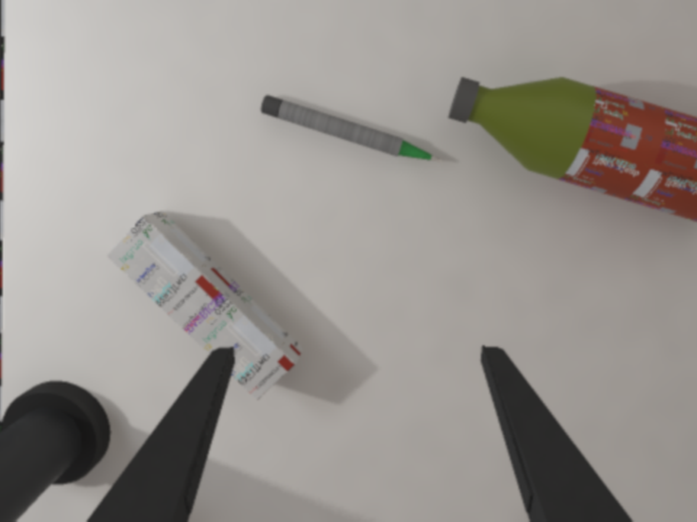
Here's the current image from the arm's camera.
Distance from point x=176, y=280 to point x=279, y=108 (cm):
15.5
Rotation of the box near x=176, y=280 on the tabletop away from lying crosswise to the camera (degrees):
45
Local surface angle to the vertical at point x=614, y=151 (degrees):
78
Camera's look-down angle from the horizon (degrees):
79
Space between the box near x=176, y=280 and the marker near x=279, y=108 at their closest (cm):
11.6
